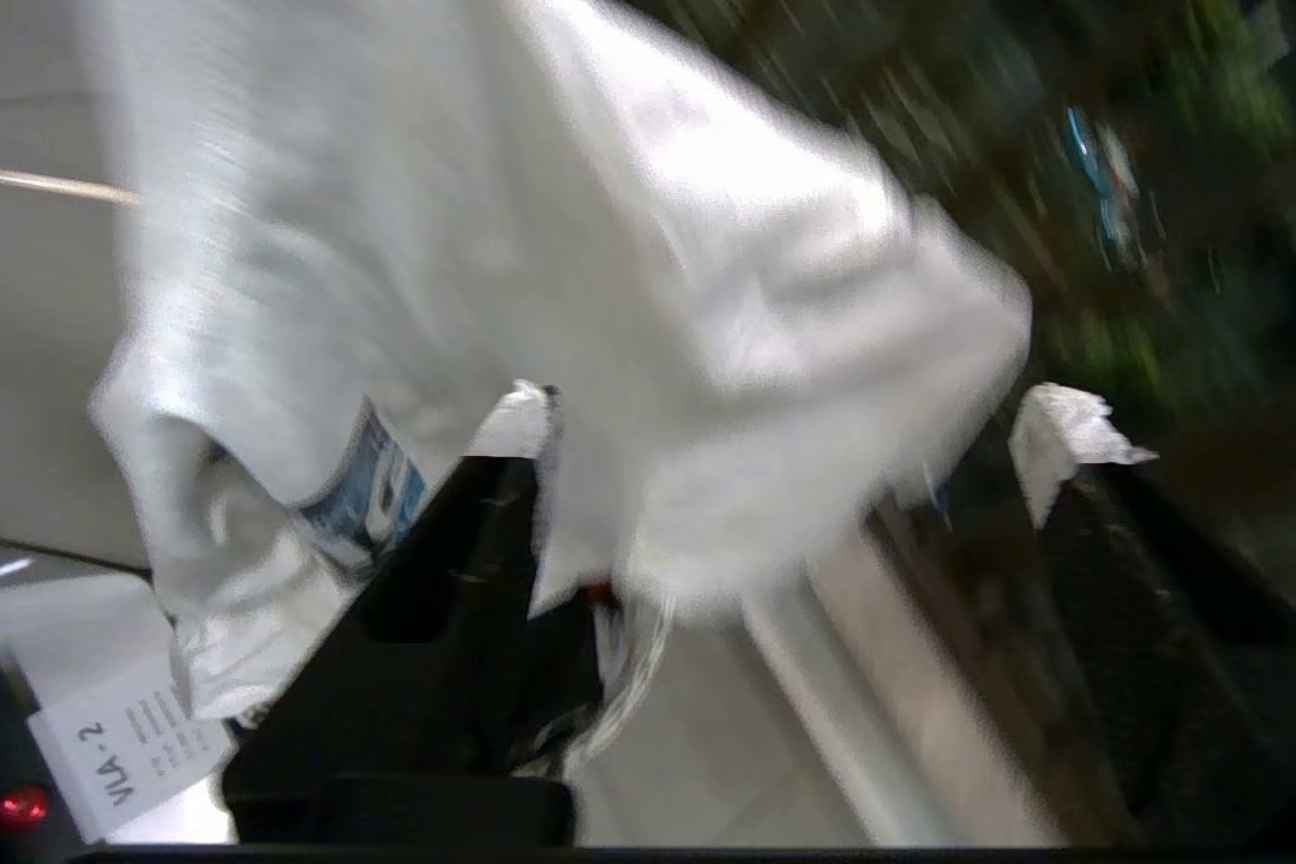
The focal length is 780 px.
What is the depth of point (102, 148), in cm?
97.4
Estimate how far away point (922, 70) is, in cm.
64.1
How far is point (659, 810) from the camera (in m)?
0.939
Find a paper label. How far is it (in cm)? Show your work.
Pixel: (126, 748)
Edge pixels: (103, 683), (163, 801)
Size in pixels = sqrt((163 - 103)^2 + (801 - 683)^2) = 132 px
True size: about 9.6 cm
Distance from the camera = focal length * true size / size in pixels = 780 * 9.6 / 132 = 56.7 cm
